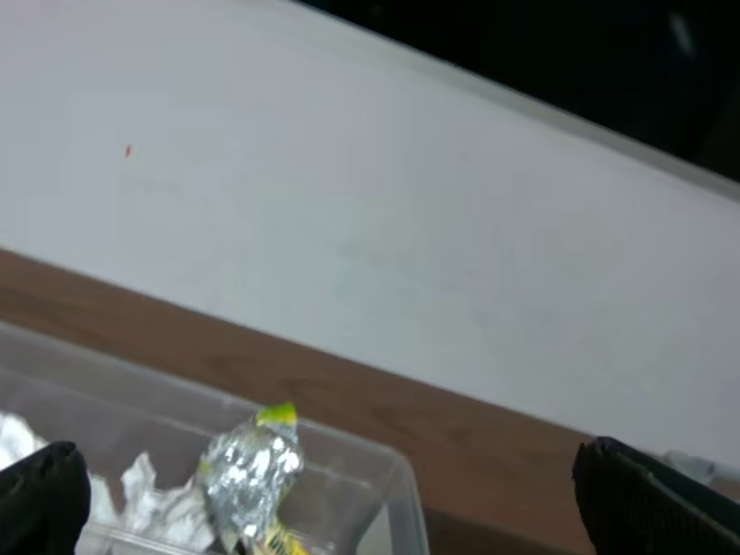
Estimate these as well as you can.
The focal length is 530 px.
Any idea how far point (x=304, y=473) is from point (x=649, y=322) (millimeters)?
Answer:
Just about 543 mm.
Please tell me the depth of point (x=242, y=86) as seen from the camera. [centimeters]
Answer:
Close to 57.3 cm.
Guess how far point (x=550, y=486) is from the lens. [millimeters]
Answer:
Its depth is about 617 mm.
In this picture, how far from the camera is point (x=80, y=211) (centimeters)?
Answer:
I'd say 59.9 cm.
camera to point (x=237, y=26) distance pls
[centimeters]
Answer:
It's roughly 55.2 cm from the lens.
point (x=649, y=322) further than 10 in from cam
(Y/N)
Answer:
Y
